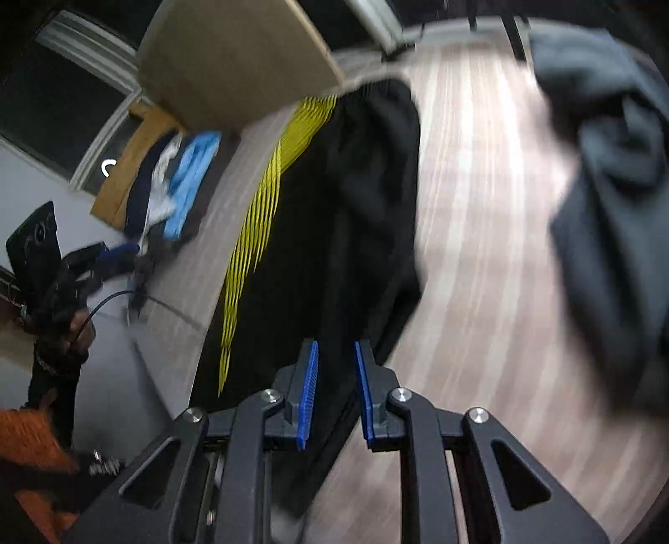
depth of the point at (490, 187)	9 inches
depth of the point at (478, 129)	10 inches
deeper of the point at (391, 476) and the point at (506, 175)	the point at (506, 175)
